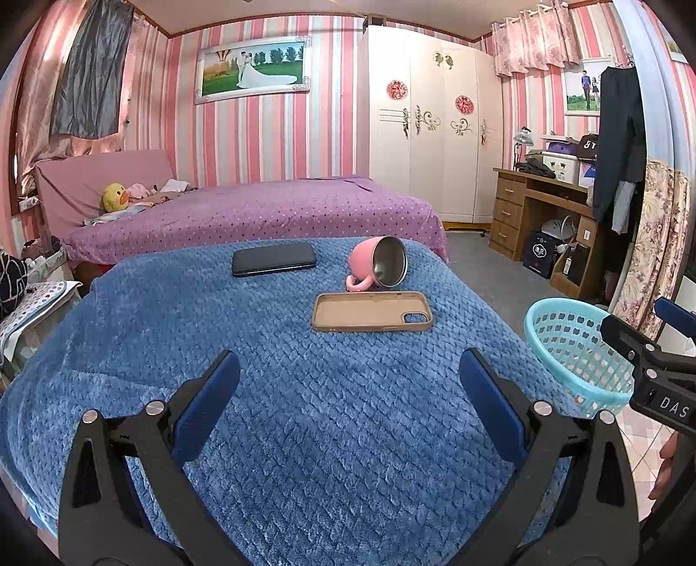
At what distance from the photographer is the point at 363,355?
27.8 centimetres

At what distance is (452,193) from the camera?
2.567 m

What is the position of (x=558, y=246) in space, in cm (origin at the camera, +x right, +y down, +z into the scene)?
(156.8, -23.0, 154.3)

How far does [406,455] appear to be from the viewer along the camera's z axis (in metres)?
0.168

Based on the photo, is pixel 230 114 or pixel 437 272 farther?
pixel 230 114

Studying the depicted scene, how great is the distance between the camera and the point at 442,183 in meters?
2.515

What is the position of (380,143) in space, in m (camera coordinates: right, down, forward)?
(0.306, -1.232, 2.267)

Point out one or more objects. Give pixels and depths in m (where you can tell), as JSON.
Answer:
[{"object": "purple bed", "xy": [261, 213], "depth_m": 1.085}, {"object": "tan phone case", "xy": [372, 311], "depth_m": 0.347}, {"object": "black phone", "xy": [274, 259], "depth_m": 0.468}, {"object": "blanket", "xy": [305, 414], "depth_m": 0.204}, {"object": "tipped pink mug", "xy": [381, 266]}]

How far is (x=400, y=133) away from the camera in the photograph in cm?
224.9

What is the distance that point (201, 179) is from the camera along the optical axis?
2645 millimetres

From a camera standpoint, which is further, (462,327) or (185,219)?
(185,219)

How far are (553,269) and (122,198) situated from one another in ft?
10.430

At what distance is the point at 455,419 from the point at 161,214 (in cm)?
155.7

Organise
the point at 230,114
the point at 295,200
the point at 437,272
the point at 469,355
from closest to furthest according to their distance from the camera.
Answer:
the point at 469,355, the point at 437,272, the point at 295,200, the point at 230,114

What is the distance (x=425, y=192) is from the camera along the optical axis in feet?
8.310

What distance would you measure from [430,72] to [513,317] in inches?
94.02

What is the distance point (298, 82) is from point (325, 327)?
10.029 ft

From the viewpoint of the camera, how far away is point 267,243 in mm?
547
